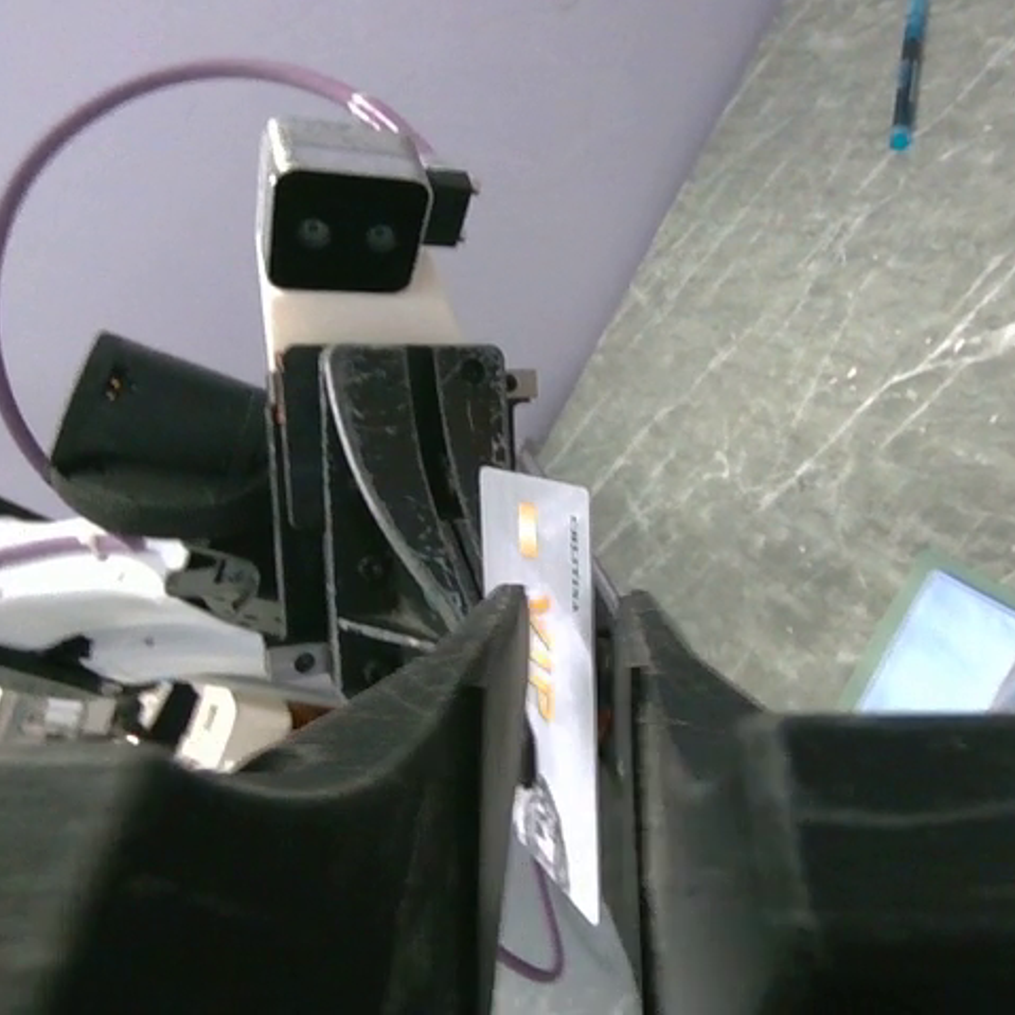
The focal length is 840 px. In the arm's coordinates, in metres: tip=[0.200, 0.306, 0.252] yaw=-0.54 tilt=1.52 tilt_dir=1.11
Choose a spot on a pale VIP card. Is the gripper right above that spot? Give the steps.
Pale VIP card: at (535, 518)
Going straight down, the gripper lands at: (595, 596)
Offset right in the image ≈ -0.011 m
Offset up in the image ≈ 0.020 m
Image right, in the arm's axes = (cos(yaw), sin(yaw)) = (cos(-0.54), sin(-0.54)) = (0.858, -0.514)
Image up, in the arm's axes = (-sin(yaw), cos(yaw)) = (0.514, 0.858)
Move = offset right × image right + offset up × image up = -0.011 × (0.858, -0.514) + 0.020 × (0.514, 0.858) = (0.001, 0.023) m
Target = tip + move = (0.200, 0.306) + (0.001, 0.023) = (0.201, 0.329) m
Length of the move = √(0.001² + 0.023²) = 0.023 m
Lined up (within 0.02 m)? 0.023 ≥ 0.02, so no
